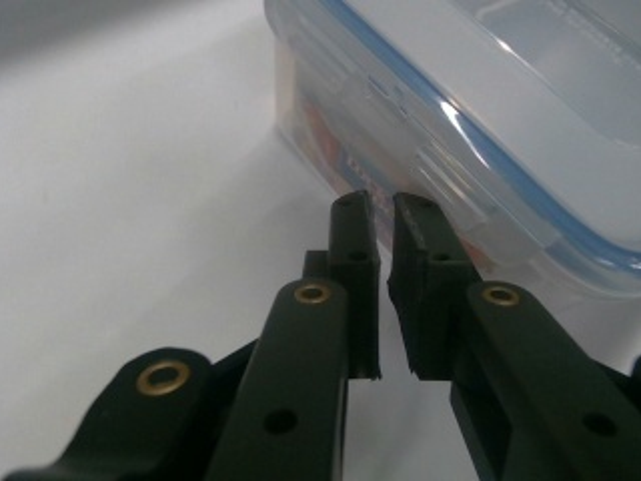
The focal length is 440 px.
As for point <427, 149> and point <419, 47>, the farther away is point <419, 47>.
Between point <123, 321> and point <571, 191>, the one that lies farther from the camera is point <571, 191>.
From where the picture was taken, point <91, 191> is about 14.3cm away.
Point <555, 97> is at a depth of 18.9cm.
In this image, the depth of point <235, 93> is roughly 16.9cm.
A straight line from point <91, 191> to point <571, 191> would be 17.4cm long.
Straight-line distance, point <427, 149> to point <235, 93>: 10.0cm.
